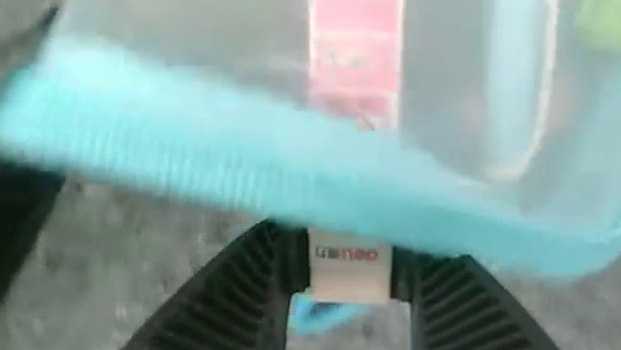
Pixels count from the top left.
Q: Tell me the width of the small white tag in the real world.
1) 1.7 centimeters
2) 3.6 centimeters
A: 1) 1.7 centimeters
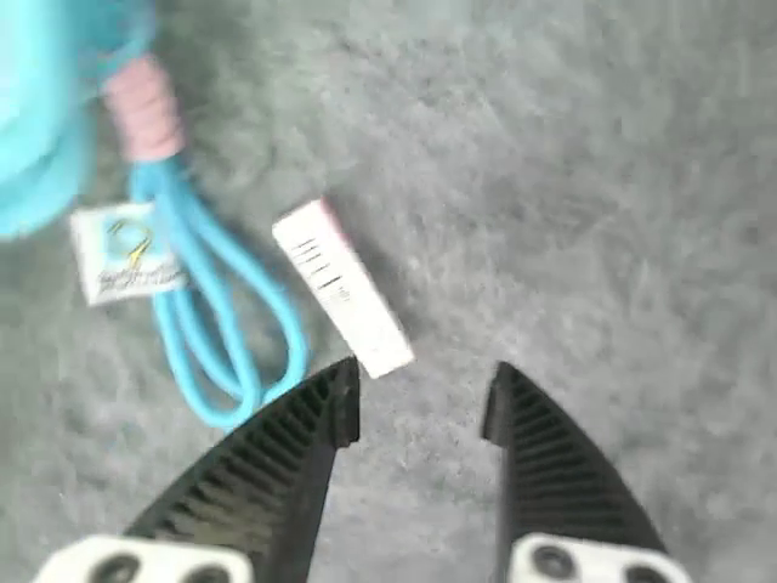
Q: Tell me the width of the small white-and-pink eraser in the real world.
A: 1.9 centimeters
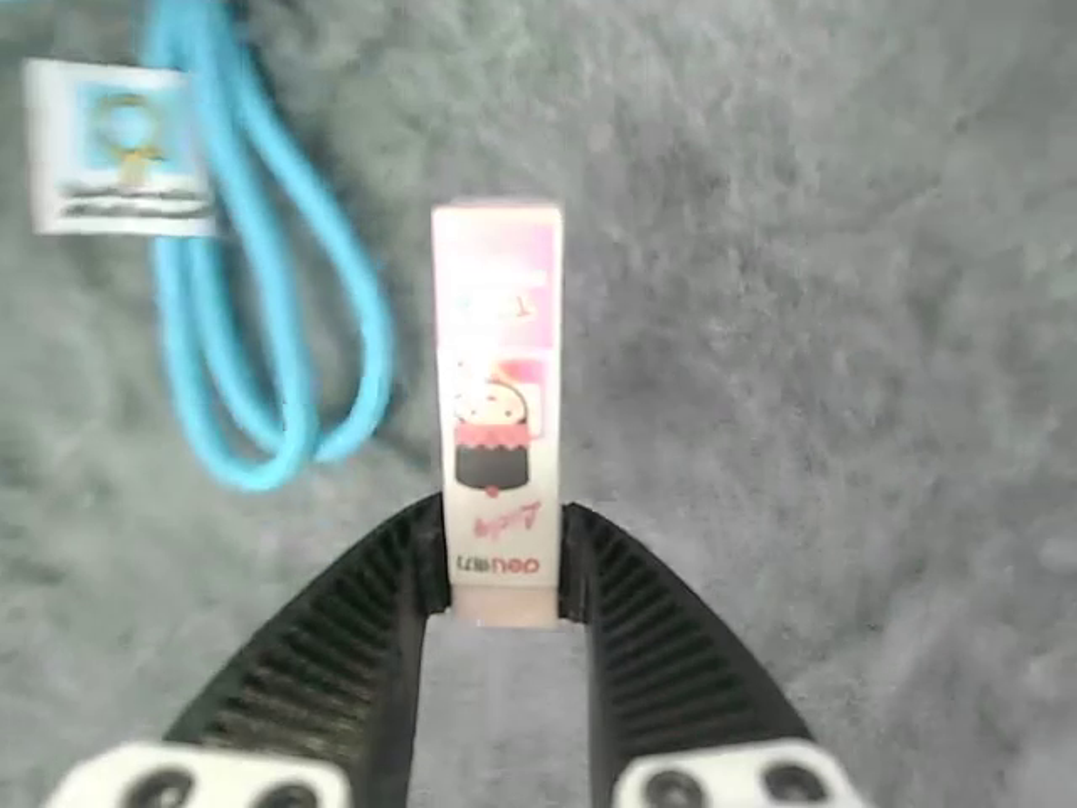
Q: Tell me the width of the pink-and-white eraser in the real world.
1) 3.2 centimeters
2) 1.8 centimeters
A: 2) 1.8 centimeters
